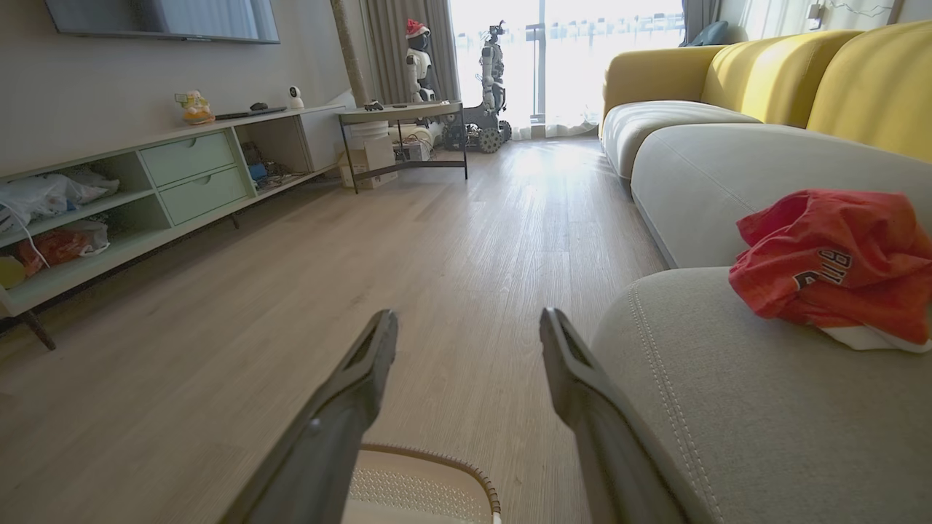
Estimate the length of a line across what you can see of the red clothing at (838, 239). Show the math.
Actual size ~ 10.5 cm
Edge pixels: (825, 327), (846, 190)
Apparent size = sqrt((846 - 825)**2 + (327 - 190)**2) = 139 px
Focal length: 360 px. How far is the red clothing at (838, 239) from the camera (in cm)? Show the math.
Distance = focal length * actual size / apparent size = 360 * 10.5 / 139 = 27.2 cm
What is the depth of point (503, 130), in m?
3.515
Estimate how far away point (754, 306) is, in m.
0.298
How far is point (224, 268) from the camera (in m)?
1.482
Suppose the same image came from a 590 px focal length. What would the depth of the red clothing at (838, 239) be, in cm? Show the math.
Distance = focal length * actual size / apparent size = 590 * 10.5 / 139 = 44.6 cm
